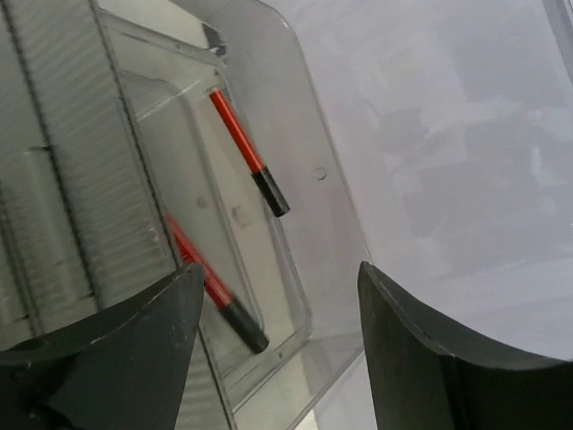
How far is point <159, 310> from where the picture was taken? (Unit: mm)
About 104 mm.

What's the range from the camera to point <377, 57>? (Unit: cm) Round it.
About 35 cm.

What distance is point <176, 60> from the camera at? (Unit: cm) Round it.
About 30 cm.

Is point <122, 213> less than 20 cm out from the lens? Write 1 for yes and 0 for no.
1

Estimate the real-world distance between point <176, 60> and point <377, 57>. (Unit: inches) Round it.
About 7 in.

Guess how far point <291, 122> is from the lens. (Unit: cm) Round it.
About 32 cm.

